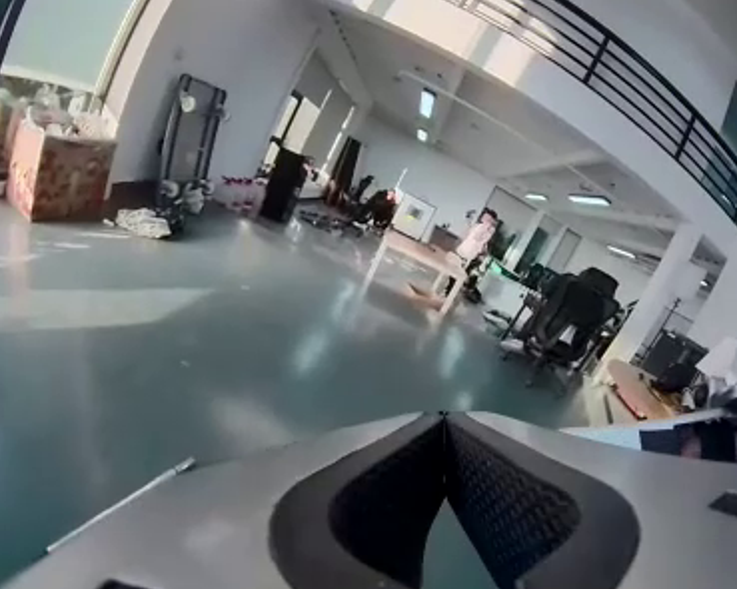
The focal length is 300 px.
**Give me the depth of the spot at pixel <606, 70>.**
207.3 centimeters

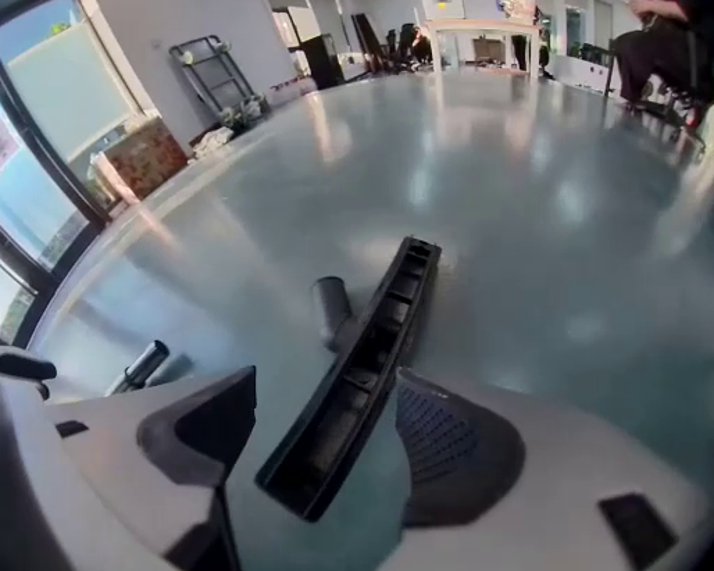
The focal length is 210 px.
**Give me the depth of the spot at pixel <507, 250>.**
24.5 centimeters

